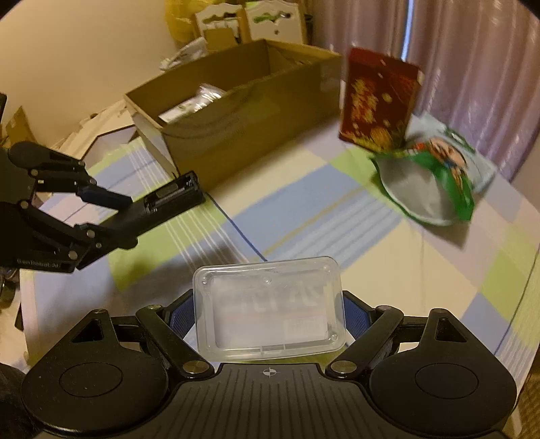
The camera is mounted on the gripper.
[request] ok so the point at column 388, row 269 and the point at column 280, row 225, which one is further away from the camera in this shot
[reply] point at column 280, row 225
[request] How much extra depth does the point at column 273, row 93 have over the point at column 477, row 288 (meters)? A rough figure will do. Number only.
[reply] 0.08
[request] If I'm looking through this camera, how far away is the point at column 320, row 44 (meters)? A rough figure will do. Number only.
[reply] 1.29
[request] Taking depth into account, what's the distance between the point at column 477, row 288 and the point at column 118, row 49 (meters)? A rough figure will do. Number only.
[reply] 1.88
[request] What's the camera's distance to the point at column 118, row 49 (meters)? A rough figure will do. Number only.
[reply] 1.04
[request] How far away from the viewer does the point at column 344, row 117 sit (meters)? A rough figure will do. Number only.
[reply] 0.36
